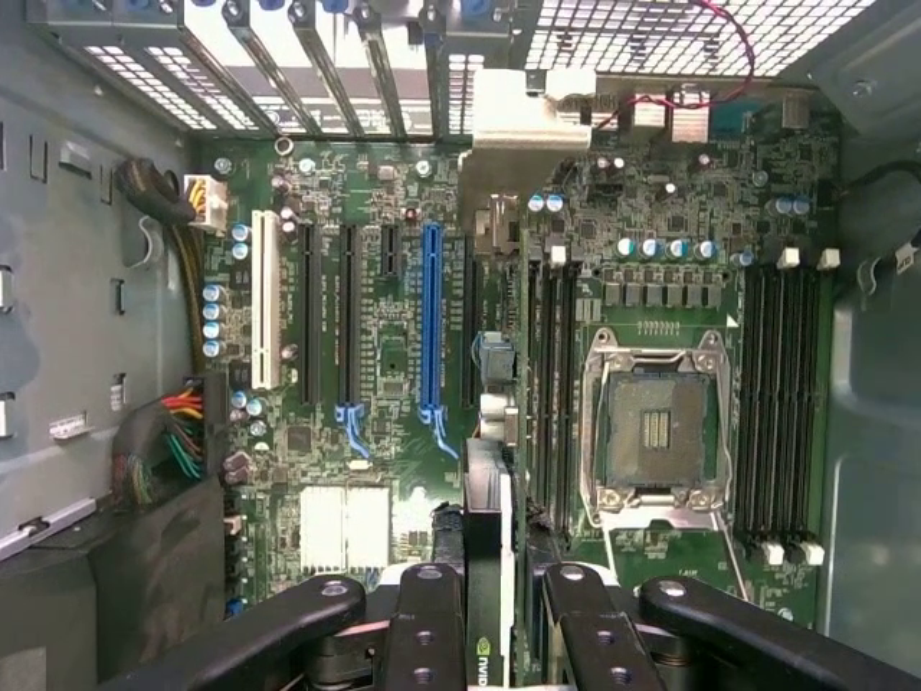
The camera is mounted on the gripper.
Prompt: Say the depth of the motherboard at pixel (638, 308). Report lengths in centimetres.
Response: About 28.7 cm from the camera.

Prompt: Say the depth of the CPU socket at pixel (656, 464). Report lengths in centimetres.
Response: About 29.0 cm from the camera.

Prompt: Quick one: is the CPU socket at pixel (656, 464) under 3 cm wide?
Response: nope

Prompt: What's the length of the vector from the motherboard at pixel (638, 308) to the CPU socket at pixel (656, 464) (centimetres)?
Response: My estimate is 8.0 cm.

